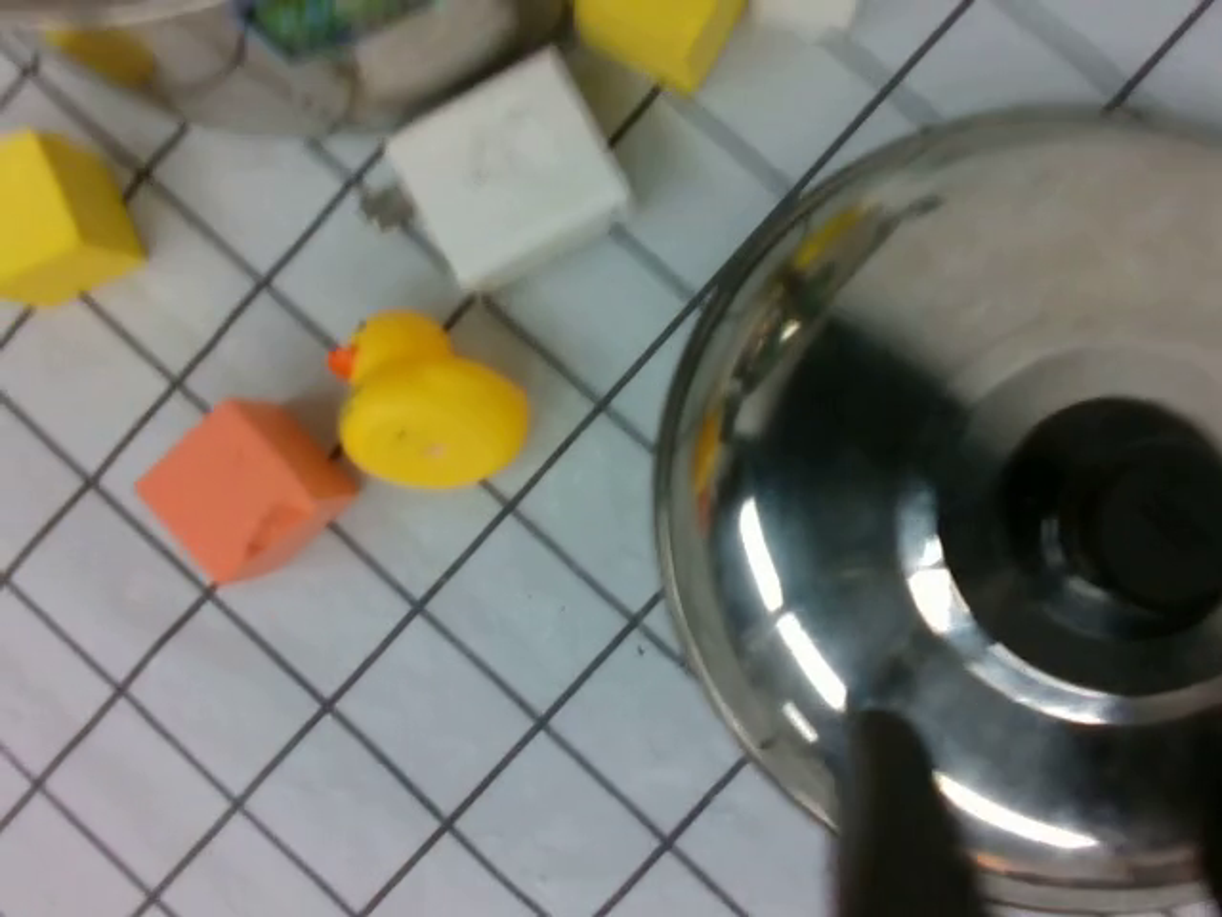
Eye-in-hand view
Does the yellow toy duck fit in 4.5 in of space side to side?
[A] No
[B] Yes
B
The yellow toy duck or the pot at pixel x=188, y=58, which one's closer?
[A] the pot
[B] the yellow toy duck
A
